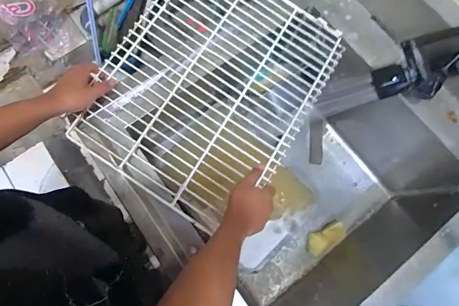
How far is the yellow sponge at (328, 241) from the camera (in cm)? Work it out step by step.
Opposite edges: (307, 249), (346, 230)
True size ~ 11.2 cm
Apparent size = sqrt((346 - 307)**2 + (249 - 230)**2) = 43 px
Focal length ~ 330 px
Depth = focal length * true size / apparent size = 330 * 11.2 / 43 = 86.0 cm
